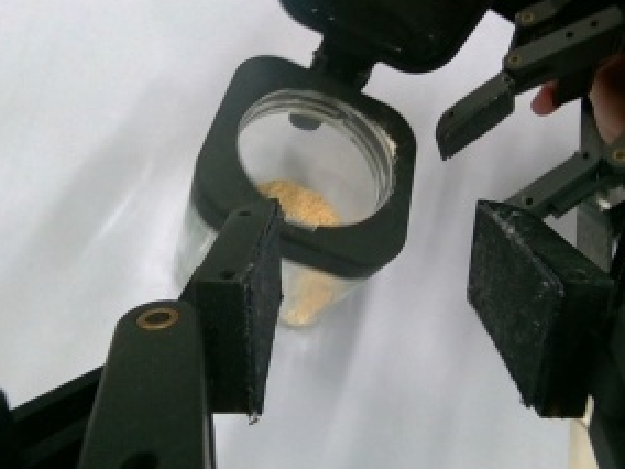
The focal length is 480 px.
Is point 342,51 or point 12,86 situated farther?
point 12,86

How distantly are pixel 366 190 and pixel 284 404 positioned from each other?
99 mm

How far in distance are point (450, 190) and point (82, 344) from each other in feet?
0.710

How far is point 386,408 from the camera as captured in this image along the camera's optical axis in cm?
22.3

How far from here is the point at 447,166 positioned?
0.303m

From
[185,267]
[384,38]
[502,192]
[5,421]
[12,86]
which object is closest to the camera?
[5,421]

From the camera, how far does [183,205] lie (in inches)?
9.11

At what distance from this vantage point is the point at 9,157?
213 millimetres

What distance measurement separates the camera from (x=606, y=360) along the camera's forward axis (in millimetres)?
69

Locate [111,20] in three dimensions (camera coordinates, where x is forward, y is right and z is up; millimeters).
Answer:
(263, -110, 117)

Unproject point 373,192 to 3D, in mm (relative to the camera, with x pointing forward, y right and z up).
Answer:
(180, 23, 16)

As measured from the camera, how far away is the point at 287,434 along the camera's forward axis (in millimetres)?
203

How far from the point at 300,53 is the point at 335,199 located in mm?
105

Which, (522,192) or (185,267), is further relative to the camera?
(185,267)

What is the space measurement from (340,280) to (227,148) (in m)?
0.059

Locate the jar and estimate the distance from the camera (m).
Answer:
(304, 188), 0.256 m

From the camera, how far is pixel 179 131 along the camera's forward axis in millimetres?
248

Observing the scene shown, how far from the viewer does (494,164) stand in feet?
1.045
